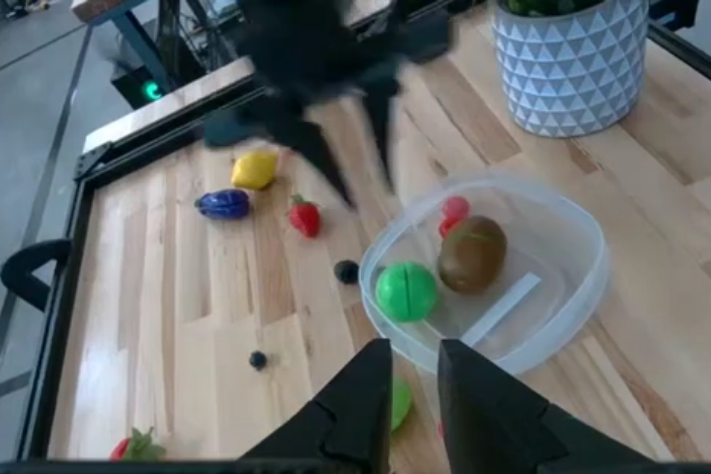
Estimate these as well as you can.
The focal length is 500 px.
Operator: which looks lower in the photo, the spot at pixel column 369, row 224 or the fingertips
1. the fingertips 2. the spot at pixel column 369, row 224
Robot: 1.
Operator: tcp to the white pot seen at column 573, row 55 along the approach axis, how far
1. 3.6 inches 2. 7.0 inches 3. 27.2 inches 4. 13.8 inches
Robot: 4.
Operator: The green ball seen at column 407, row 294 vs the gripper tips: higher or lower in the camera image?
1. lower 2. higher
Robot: 2.
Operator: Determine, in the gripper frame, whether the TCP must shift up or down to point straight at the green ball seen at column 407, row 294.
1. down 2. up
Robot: 1.
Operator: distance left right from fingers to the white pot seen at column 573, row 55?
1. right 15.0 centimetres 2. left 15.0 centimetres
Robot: 1.
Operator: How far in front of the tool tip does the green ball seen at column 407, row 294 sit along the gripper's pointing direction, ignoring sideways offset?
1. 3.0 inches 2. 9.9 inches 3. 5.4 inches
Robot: 2.
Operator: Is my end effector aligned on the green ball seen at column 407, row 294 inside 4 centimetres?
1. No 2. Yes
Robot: 1.
